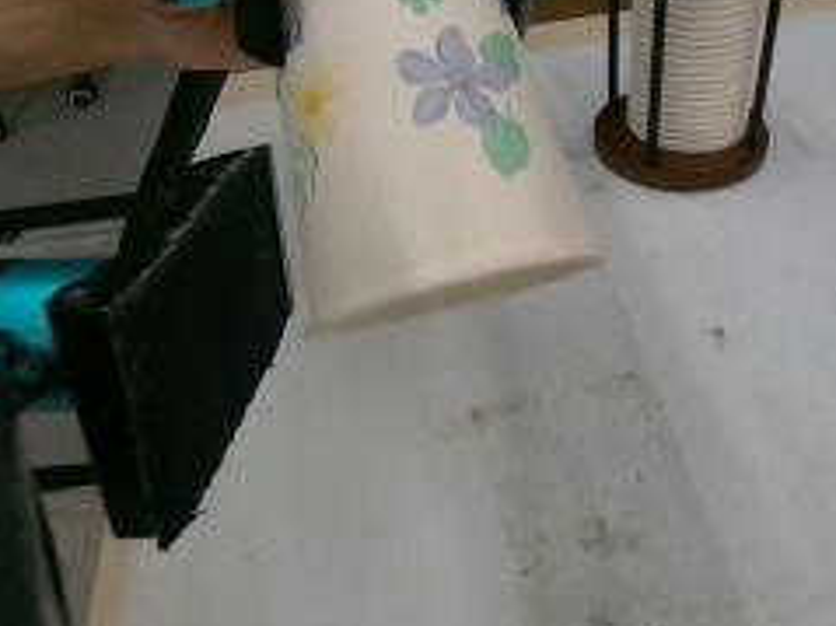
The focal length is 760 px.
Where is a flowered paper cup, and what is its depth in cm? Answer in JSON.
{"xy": [438, 211], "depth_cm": 13.8}
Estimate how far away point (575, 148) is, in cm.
47.7
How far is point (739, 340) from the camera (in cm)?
34.8
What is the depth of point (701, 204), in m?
0.427
